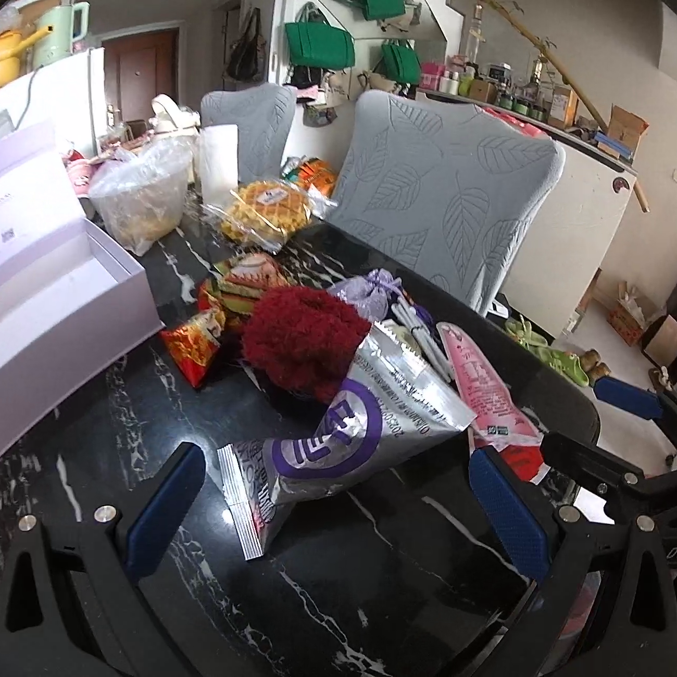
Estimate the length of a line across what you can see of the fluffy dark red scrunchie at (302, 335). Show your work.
Physical size ~ 6.2 cm
Edges: (277, 385), (325, 292)
Size in the image = sqrt((325 - 277)**2 + (385 - 292)**2) = 105 px
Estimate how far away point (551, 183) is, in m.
0.353
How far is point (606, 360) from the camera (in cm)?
138.3
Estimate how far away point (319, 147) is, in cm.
191.2
